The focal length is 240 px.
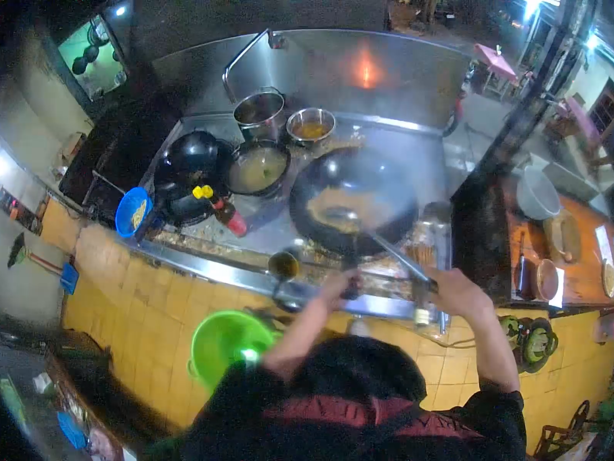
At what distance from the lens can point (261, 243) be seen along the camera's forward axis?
83.1 centimetres

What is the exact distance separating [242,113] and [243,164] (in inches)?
9.94

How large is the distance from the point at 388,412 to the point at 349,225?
0.53 metres

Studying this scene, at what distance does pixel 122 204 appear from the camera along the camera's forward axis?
2.755ft

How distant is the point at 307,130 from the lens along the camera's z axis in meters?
0.93

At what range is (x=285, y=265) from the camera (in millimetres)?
709

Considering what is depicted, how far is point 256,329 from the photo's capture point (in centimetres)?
80.6

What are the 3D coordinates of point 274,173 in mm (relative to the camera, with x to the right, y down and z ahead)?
(-129, -220, 899)

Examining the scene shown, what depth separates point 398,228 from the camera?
68.9 centimetres

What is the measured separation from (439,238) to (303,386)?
69.6cm

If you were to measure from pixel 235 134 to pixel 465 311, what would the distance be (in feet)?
3.34

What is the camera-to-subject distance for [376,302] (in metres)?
0.75

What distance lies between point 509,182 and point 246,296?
1470mm

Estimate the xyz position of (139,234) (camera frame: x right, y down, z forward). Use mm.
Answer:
(-715, 21, 820)

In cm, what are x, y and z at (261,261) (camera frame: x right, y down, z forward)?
(-16.5, 10.9, 83.2)

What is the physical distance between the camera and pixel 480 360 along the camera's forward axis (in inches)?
10.63

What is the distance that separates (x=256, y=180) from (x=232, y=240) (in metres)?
0.25

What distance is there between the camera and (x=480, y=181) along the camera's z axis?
75.1 cm
